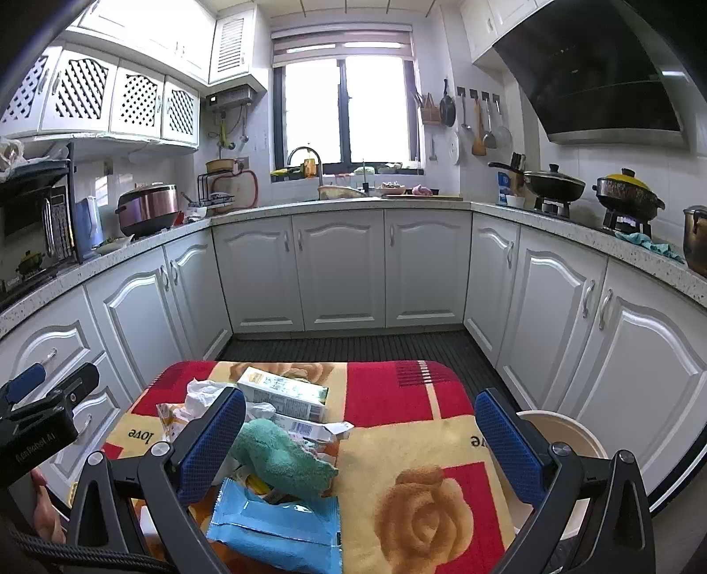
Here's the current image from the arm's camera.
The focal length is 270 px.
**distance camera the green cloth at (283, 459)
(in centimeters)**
About 22.6 cm.

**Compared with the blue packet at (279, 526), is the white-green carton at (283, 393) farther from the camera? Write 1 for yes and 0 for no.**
1

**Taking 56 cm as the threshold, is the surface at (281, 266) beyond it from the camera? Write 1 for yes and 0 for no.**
1

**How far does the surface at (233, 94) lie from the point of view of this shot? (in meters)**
The camera is 1.273 m from the surface at (233, 94).

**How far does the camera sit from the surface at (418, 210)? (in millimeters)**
1283 mm from the camera.

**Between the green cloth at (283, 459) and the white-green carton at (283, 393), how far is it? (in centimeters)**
Estimated: 11.2 cm.

